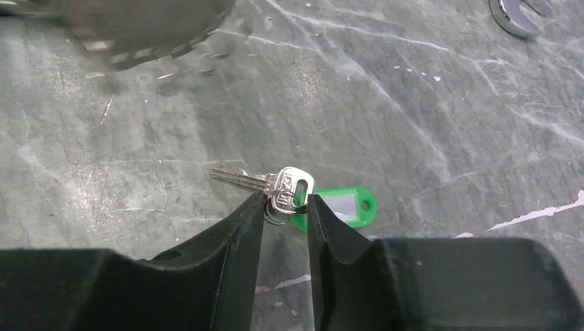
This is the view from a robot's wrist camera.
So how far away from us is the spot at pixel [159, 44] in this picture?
Its depth is about 15.7 cm.
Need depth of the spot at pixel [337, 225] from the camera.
It's roughly 10.0 cm from the lens.
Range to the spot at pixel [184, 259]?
7.1 cm.
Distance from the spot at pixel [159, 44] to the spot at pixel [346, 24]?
Approximately 11.0 cm.
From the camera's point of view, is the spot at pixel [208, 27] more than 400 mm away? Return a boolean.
False
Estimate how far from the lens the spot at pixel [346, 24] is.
Close to 18.6 cm.
